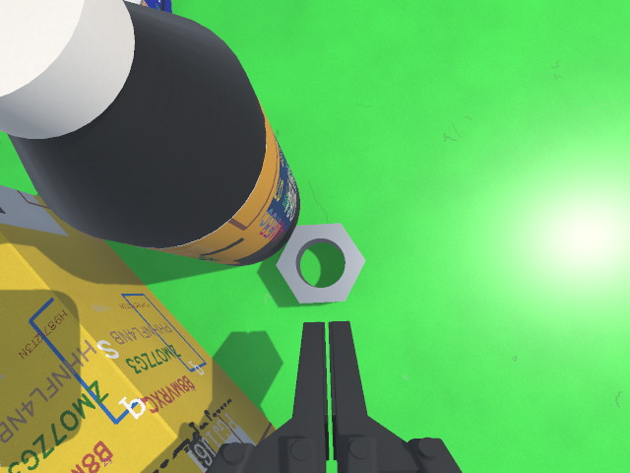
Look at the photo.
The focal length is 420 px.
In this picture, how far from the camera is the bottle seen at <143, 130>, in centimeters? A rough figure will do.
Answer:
Roughly 8 cm.
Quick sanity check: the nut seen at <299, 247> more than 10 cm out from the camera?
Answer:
Yes
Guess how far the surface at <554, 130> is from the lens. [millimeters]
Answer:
Estimated at 190 mm.
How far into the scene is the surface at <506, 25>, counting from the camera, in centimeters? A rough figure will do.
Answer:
I'd estimate 20 cm.
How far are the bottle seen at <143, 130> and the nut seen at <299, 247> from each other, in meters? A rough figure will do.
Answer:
About 0.10 m apart.
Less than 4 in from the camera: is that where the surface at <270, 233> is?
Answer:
No
